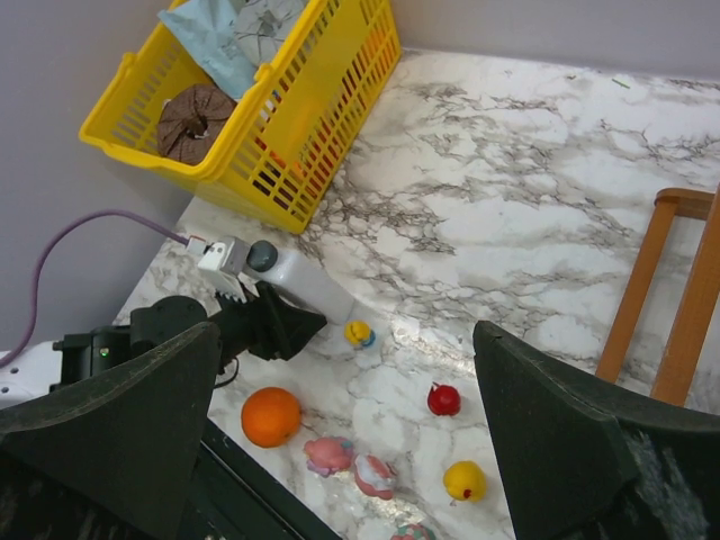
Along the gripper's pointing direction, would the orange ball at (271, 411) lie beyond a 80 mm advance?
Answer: Yes.
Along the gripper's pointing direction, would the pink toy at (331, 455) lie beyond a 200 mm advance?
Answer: No.
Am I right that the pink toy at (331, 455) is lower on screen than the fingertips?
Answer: Yes.
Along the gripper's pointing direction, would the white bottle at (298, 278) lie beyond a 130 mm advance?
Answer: Yes.
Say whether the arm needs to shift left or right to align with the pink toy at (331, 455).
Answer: left
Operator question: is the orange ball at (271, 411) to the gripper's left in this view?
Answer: Yes.
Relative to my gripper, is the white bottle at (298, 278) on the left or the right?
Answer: left
